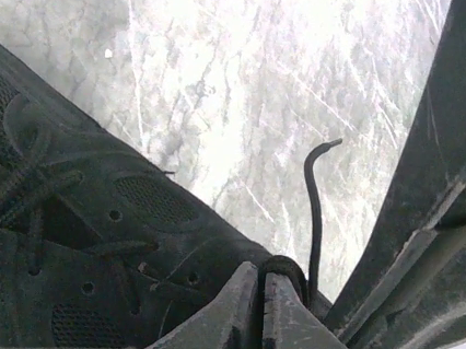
**Question:** I need the distance between the fingertips and the shoe. Measure in metres. Leave out the unit.
**Answer:** 0.071

